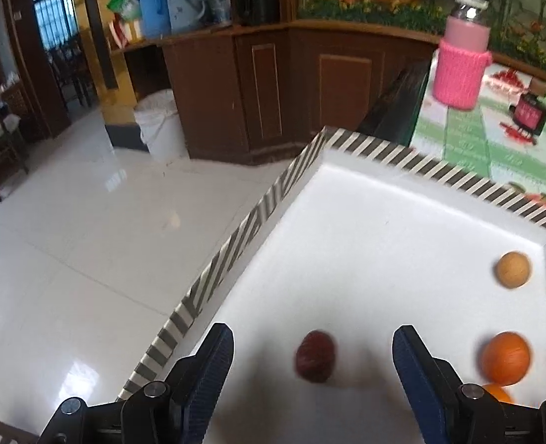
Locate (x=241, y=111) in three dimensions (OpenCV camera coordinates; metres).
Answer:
(-0.156, -0.522, 1.386)

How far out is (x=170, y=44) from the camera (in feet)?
4.022

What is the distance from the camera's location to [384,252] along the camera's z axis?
19.9 centimetres

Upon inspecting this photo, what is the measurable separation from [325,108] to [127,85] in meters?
1.206

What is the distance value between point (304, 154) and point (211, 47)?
124.1 centimetres

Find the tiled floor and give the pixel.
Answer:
(43, 256)

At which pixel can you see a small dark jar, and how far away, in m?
(532, 112), 0.327 m

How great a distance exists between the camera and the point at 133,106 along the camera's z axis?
1.711 meters

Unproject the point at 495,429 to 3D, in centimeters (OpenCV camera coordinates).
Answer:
(5.2, 4.9, 4.6)

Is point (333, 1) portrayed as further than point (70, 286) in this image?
No

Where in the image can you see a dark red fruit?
[314, 363]

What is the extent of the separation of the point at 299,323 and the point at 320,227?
0.248 ft

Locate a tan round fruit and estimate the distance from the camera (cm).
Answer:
(512,269), 15.7 cm

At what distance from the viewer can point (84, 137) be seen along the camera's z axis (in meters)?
2.377

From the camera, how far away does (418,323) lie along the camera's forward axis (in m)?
0.159

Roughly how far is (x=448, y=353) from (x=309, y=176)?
17.0cm

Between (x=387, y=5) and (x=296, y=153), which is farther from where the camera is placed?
(x=296, y=153)

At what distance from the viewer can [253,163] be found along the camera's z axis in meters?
1.592

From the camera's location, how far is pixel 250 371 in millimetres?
148

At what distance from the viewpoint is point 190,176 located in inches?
64.20

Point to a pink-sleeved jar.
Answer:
(462, 65)

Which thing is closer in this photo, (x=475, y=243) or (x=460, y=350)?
(x=460, y=350)
